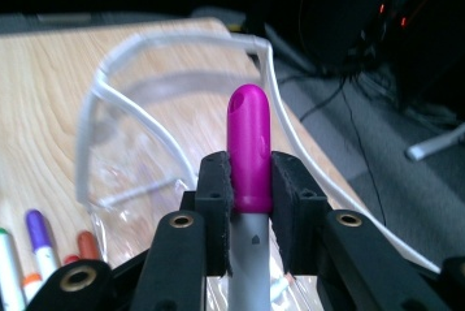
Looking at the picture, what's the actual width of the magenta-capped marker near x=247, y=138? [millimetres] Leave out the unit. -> 16
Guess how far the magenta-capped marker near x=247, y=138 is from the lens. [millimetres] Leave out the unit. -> 106
